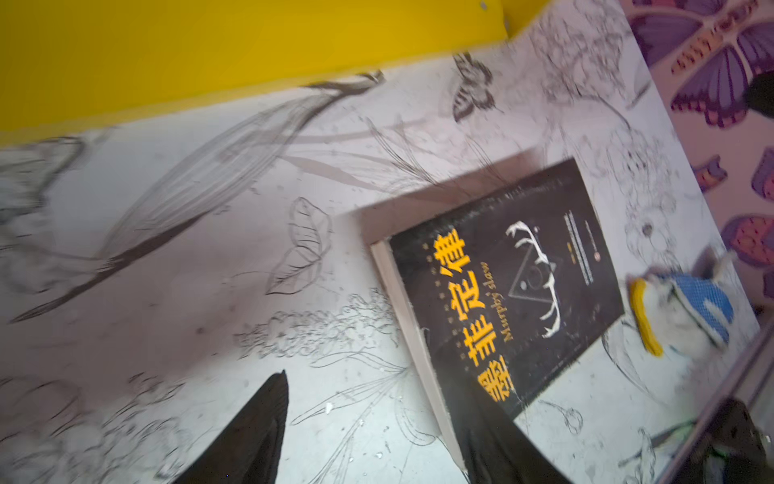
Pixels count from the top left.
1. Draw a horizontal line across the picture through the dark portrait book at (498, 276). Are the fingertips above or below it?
In the picture, the fingertips are below the dark portrait book at (498, 276).
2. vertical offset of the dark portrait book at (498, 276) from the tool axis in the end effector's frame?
It's 0.028 meters down in the gripper's frame.
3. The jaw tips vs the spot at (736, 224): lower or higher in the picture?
In the picture, the jaw tips appear lower than the spot at (736, 224).
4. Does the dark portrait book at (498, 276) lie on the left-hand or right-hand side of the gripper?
Right for the dark portrait book at (498, 276).
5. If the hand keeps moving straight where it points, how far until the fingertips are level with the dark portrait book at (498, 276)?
0.106 meters along the approach axis.
